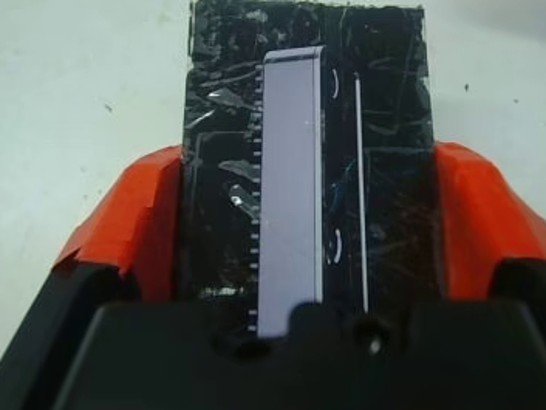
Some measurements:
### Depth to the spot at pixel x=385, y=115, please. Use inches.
4.4 inches

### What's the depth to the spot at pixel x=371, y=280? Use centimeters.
10.0 centimeters

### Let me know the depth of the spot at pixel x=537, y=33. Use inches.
6.8 inches

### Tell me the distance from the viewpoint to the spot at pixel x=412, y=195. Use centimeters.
10.6 centimeters

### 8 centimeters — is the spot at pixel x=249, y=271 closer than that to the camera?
no

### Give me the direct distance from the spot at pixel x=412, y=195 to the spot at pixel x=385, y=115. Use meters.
0.021 meters

